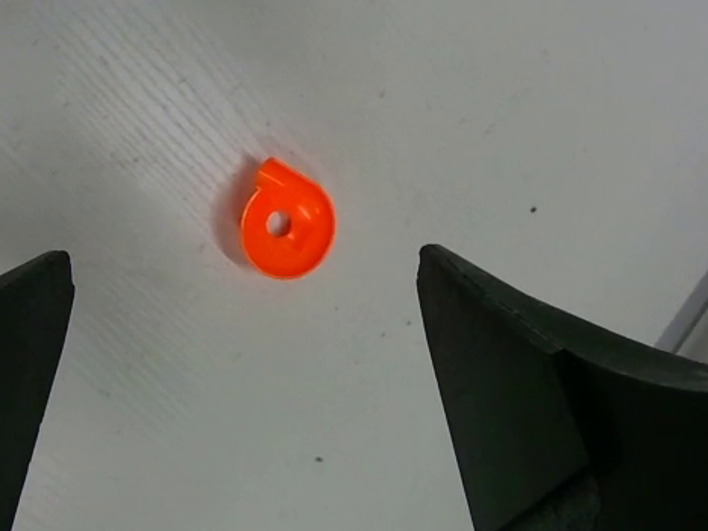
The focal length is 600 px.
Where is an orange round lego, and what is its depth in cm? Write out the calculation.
Pixel: (287, 217)
Edges: (262, 272), (308, 179)
Span in the image = sqrt((308 - 262)^2 + (272 - 179)^2) = 104 px
True span: about 4.6 cm
Distance = focal length * true span / span in the image = 600 * 4.6 / 104 = 26.5 cm
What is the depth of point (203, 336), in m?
0.279
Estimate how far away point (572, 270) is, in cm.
37.5
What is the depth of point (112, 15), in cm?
24.9
